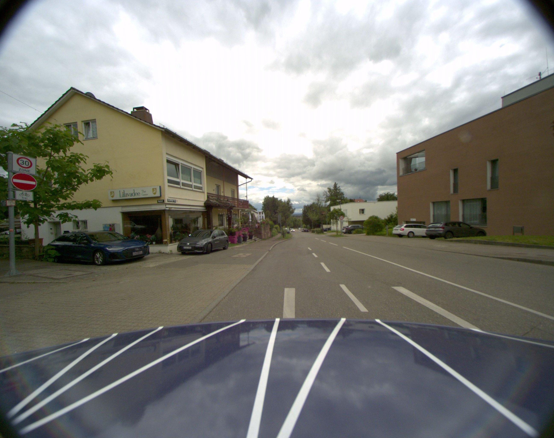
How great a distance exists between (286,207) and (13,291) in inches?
1050

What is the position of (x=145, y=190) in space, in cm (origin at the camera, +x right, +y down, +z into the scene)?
(-759, -175, 1110)

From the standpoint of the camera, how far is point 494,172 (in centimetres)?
1714

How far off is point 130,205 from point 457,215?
92.7ft

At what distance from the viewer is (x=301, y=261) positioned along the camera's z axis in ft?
29.6

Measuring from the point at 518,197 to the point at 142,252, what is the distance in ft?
85.6

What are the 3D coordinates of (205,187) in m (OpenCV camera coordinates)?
(-5.70, -2.69, 15.35)

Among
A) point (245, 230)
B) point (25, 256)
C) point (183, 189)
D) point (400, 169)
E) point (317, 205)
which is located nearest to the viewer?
point (25, 256)

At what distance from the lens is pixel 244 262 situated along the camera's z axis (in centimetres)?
920

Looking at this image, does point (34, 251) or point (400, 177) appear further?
point (400, 177)

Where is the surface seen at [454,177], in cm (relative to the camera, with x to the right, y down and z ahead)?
(1825, -455, 2018)

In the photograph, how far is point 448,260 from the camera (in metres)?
8.46

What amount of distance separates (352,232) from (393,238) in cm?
1462

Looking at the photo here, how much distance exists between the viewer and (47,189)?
8.84 metres

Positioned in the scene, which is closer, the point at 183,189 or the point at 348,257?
the point at 348,257

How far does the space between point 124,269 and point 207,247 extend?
152 inches

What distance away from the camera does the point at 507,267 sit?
7.07 metres

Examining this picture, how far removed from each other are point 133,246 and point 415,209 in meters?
29.0

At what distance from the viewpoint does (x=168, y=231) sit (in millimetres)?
11854

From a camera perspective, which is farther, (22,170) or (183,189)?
(183,189)

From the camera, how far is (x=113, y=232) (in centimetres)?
1157

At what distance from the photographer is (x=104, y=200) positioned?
11866 mm

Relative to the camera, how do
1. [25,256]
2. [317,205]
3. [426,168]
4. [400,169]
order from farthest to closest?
[317,205] → [400,169] → [426,168] → [25,256]
